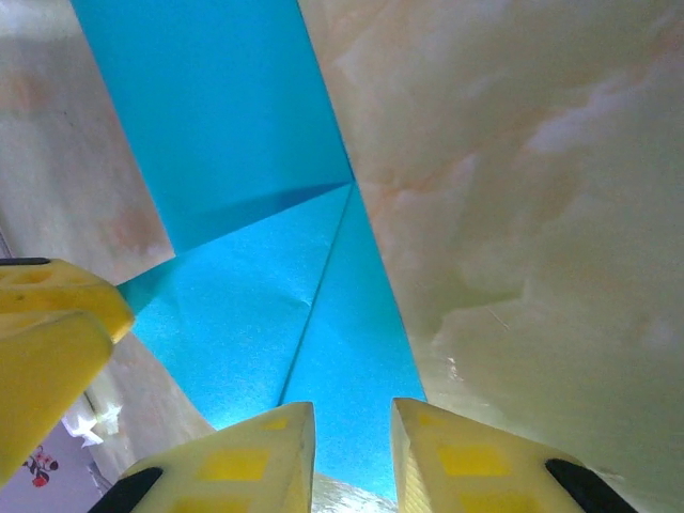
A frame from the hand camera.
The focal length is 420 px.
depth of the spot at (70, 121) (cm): 20.7
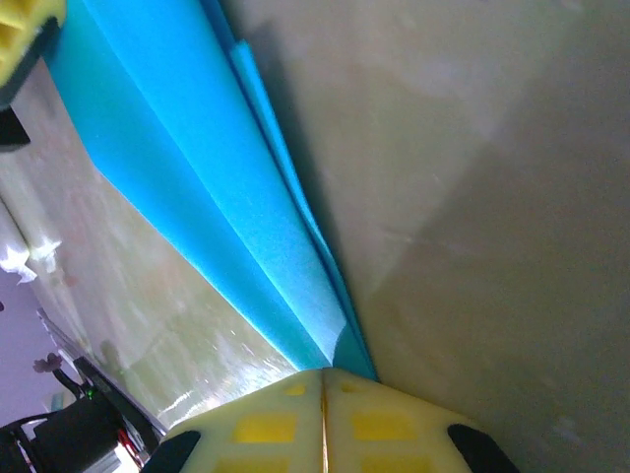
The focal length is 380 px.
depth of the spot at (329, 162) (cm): 6.5
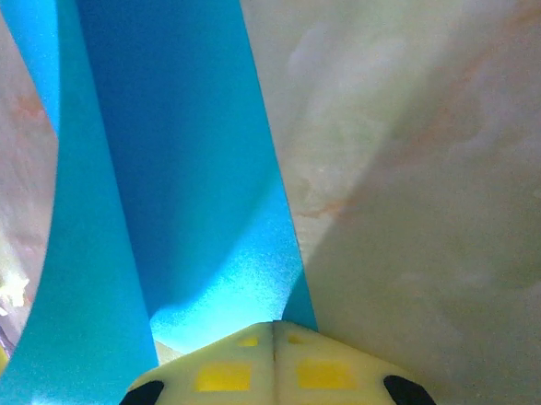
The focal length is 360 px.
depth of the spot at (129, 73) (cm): 9.2
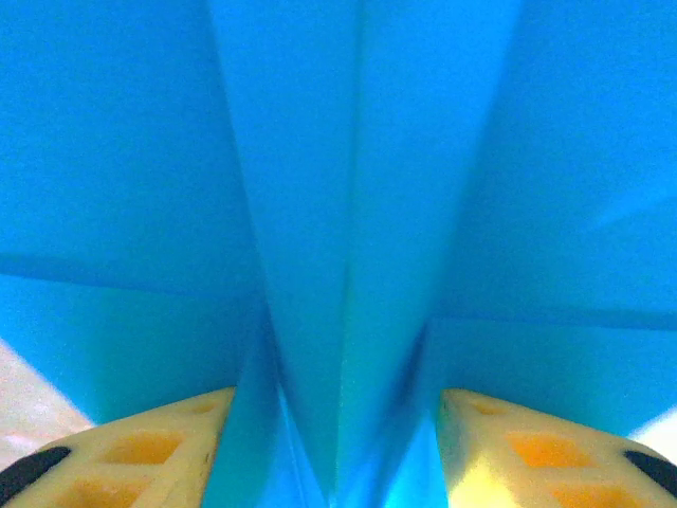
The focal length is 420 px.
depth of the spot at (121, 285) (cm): 8.1
